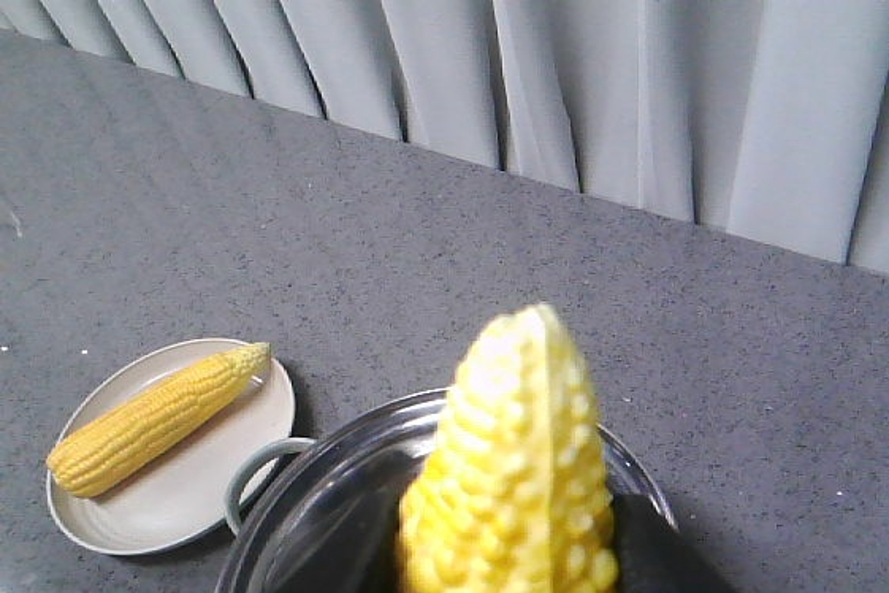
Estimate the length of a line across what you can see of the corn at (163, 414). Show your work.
Real size ≈ 4.6 cm
Endpoints: (148, 390), (180, 441)
Apparent size = sqrt((180 - 148)^2 + (441 - 390)^2) = 60 px
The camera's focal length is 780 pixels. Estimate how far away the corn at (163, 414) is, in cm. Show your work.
Distance from the camera = focal length * real size / apparent size = 780 * 4.6 / 60 = 59.8 cm
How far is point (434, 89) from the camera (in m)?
0.75
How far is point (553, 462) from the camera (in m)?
0.10
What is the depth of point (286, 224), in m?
0.79
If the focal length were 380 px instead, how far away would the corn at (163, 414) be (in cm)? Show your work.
Distance from the camera = focal length * real size / apparent size = 380 * 4.6 / 60 = 29.1 cm
